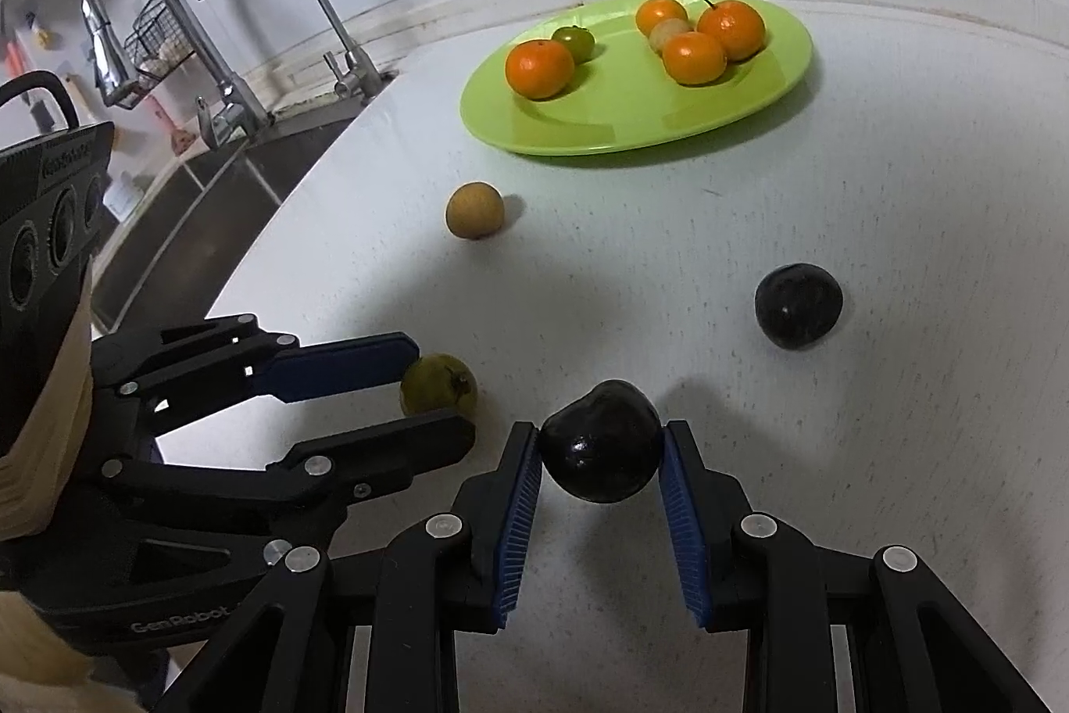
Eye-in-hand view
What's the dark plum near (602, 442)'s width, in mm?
29 mm
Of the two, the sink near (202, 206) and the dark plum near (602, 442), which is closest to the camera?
the dark plum
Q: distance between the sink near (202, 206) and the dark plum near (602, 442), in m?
0.681 m
